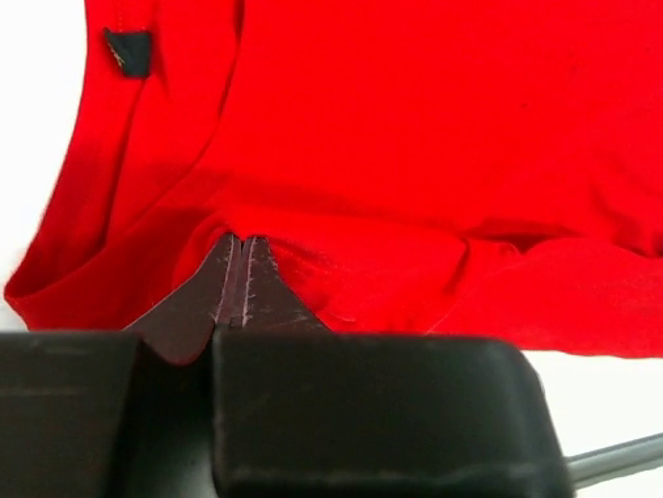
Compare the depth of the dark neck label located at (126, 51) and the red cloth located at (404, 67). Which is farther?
the red cloth
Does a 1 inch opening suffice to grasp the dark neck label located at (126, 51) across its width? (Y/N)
Y
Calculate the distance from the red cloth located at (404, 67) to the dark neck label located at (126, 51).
12.2 centimetres
